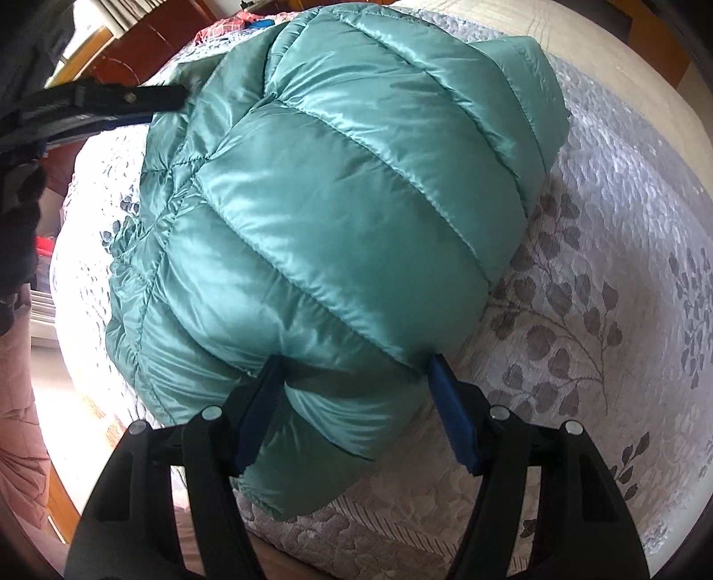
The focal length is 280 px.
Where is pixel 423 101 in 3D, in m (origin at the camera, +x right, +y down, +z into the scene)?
(0.032, -0.088, 0.101)

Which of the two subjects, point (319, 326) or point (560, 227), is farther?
point (560, 227)

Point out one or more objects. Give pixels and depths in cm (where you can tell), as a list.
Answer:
- pale bedspread (602,312)
- puffy teal quilted jacket (334,201): 10.9 cm

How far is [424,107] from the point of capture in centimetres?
10.1

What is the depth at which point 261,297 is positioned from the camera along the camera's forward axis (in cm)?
11.7

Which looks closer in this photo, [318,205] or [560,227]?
[318,205]

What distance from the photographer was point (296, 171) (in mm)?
114

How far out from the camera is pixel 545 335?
195 mm

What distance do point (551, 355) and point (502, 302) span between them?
69 millimetres

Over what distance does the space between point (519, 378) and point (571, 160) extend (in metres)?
0.25

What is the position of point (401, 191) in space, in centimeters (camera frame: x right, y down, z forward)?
(2.0, -4.2, 10.8)

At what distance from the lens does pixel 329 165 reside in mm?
110

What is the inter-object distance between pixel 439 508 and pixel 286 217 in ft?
0.85

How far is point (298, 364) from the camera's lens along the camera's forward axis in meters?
0.12

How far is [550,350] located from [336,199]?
8.56 inches

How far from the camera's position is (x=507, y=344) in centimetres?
20.3

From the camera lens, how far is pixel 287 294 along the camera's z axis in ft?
0.39
